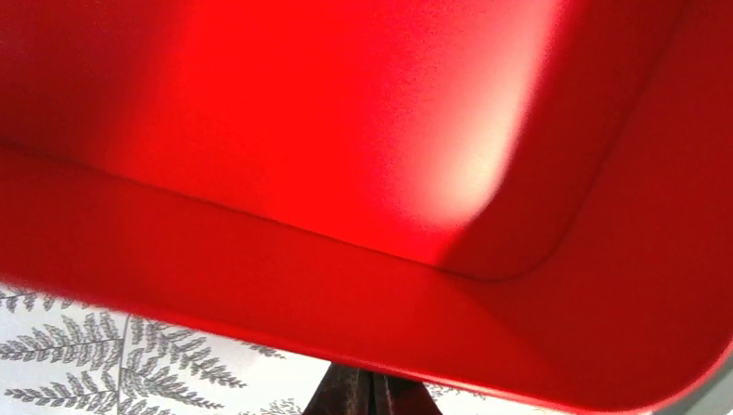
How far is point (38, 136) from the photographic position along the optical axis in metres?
0.102

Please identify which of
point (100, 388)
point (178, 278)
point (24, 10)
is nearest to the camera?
point (178, 278)

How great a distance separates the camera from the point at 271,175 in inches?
4.32

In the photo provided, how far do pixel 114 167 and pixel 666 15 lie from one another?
0.498ft

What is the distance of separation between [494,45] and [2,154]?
0.416 ft

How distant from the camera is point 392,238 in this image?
11.9cm

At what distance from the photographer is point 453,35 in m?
0.103

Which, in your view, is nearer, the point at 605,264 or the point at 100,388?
the point at 605,264

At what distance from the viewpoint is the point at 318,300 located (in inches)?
3.29

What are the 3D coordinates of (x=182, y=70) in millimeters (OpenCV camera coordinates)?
(-47, -35, 101)

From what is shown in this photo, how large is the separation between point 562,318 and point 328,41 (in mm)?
94

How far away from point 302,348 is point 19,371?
121mm

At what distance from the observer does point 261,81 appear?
0.103 meters

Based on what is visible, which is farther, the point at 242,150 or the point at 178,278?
the point at 242,150

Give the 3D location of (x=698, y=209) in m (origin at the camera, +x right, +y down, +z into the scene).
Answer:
(0.071, 0.000, 0.086)

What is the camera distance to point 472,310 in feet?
0.337

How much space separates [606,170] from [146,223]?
0.396ft

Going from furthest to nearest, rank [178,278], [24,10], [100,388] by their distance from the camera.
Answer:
[100,388] > [24,10] > [178,278]

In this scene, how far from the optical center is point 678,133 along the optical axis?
0.315 ft

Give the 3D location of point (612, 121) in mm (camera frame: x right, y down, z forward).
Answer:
(69, -24, 113)

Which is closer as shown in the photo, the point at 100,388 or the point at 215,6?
the point at 215,6

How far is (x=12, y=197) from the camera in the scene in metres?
0.081

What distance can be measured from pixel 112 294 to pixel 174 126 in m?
0.055
